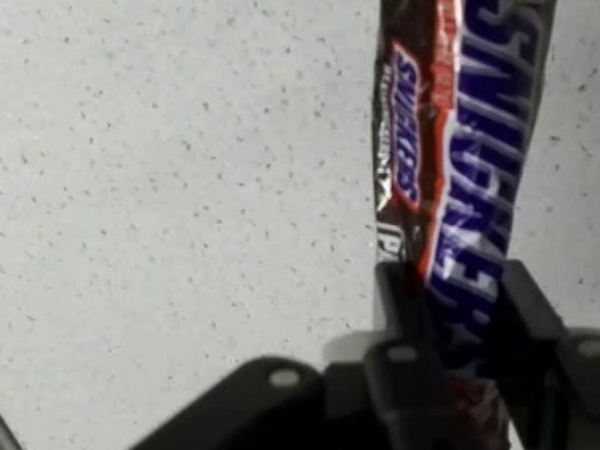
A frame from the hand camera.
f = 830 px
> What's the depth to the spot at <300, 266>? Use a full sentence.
The spot at <300, 266> has a depth from the camera of 34.9 cm.
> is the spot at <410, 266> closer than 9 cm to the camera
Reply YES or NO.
NO
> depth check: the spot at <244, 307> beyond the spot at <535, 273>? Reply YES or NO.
YES
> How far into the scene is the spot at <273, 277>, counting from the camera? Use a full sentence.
The camera's distance to the spot at <273, 277> comes out to 35.6 cm.
